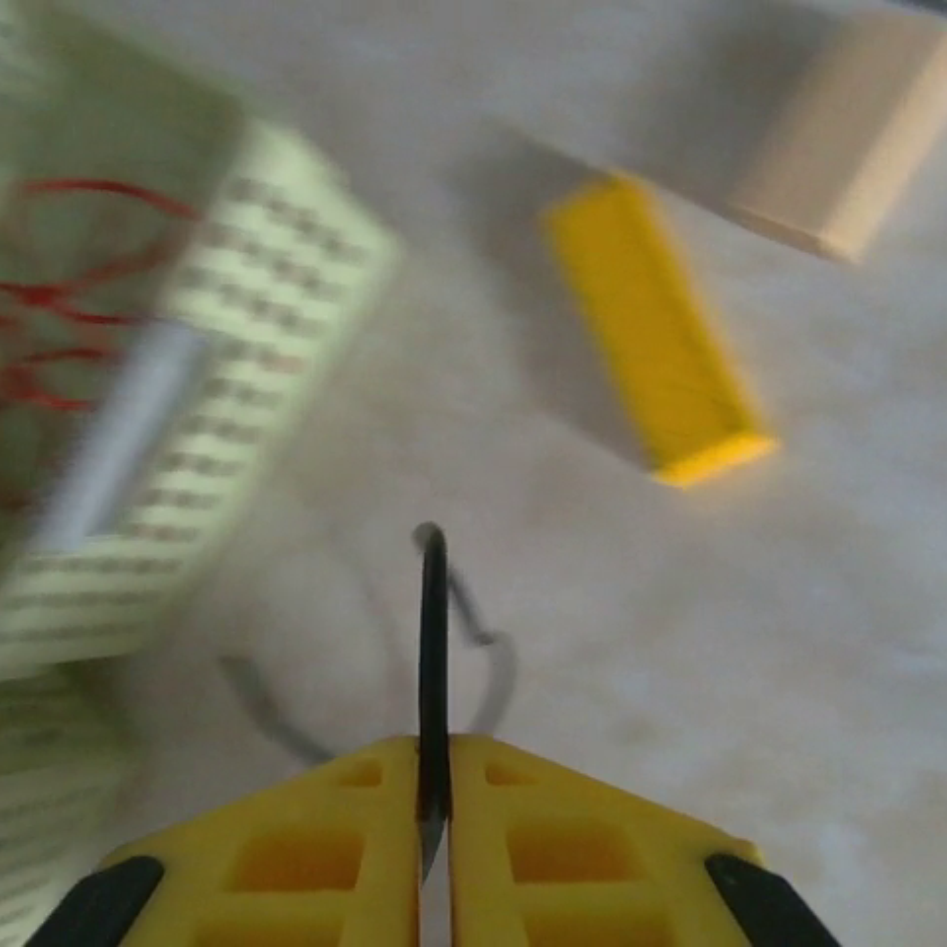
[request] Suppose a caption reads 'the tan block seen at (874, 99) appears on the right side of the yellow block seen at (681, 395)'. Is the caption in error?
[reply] no
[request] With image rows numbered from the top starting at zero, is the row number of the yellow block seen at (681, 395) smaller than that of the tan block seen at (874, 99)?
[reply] no
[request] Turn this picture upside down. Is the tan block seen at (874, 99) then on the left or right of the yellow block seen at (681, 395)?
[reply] left
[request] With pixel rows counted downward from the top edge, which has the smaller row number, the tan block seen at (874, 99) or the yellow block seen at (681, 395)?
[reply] the tan block
